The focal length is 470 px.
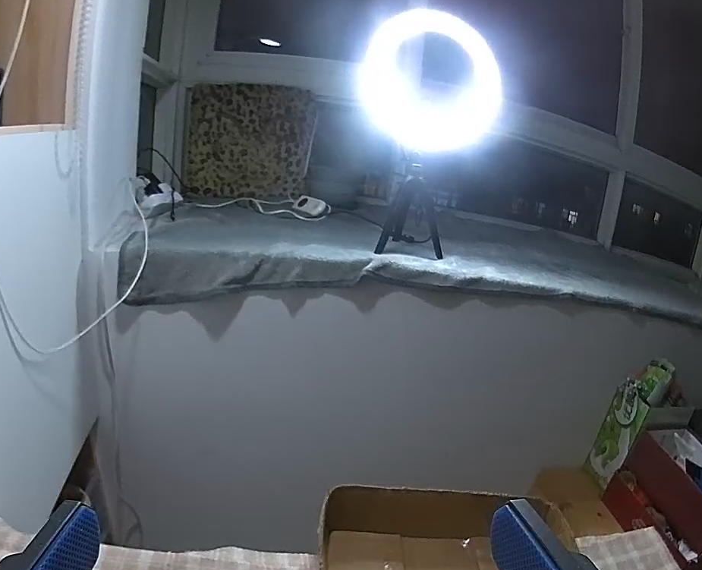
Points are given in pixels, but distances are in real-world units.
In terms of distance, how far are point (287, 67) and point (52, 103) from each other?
34.50 inches

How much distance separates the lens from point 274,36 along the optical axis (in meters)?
1.300

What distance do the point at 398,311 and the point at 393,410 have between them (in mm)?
196

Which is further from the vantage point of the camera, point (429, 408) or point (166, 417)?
point (429, 408)

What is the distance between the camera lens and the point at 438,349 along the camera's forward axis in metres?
0.828

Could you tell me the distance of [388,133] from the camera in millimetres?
1408

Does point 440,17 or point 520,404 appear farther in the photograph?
point 520,404

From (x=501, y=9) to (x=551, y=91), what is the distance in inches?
13.37

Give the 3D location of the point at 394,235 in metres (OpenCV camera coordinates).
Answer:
(0.086, -0.099, 0.924)

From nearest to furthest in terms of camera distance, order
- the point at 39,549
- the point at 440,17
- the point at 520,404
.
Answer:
the point at 39,549
the point at 440,17
the point at 520,404

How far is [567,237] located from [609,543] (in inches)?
52.07

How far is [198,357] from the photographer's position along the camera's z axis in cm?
75.9

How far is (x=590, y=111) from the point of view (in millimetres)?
1528

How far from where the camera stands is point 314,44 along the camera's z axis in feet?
4.364

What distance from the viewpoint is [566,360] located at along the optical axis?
34.86 inches

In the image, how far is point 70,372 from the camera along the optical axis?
2.042 feet

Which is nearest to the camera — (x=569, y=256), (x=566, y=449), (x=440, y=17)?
(x=440, y=17)

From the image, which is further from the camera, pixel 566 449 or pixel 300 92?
pixel 300 92

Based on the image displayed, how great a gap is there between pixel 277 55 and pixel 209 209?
23.84 inches

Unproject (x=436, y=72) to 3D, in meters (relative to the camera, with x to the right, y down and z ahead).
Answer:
(0.289, -0.699, 1.400)

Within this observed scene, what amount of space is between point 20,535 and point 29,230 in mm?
361

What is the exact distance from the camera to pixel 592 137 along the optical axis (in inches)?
60.86

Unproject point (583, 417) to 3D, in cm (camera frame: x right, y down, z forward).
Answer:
(54.0, 27.7, 94.5)
